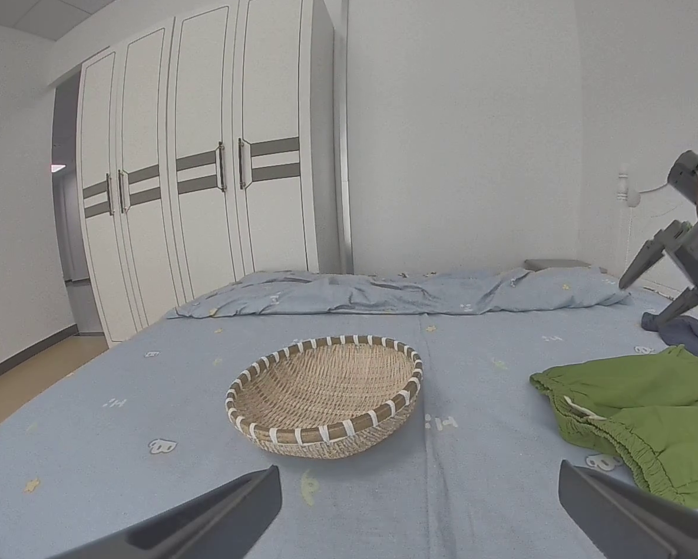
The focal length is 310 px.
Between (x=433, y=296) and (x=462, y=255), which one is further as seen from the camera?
(x=462, y=255)

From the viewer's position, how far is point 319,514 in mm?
263

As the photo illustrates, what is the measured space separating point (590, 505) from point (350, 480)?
31.0 cm

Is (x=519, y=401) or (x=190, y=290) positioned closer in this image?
(x=519, y=401)

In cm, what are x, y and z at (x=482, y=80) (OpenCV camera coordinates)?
(75.7, -126.7, 162.4)

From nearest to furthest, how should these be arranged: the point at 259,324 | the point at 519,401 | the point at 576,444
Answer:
1. the point at 576,444
2. the point at 519,401
3. the point at 259,324

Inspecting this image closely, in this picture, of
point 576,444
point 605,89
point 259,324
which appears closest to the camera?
point 576,444

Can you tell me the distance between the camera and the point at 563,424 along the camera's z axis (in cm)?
30.1

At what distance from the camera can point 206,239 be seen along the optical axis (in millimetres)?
1547

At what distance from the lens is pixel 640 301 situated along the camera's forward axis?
0.786m

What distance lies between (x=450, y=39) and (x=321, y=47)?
81.6 cm

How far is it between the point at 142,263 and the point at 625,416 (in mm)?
2064

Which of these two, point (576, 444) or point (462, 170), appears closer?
point (576, 444)

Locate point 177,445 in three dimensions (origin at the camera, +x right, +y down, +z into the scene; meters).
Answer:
(-0.263, 0.228, 0.392)

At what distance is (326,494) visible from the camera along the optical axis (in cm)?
28.9

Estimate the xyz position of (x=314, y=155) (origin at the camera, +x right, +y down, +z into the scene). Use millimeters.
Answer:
(-176, -580, 1436)

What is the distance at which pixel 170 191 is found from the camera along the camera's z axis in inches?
60.18

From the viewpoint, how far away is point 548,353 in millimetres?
540

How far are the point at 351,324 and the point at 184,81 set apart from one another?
1.550 metres

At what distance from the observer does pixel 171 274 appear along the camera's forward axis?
1624 mm

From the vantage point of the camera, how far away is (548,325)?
693mm

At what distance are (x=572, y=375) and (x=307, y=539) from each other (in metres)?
0.456

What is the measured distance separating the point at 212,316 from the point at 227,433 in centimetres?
68.4
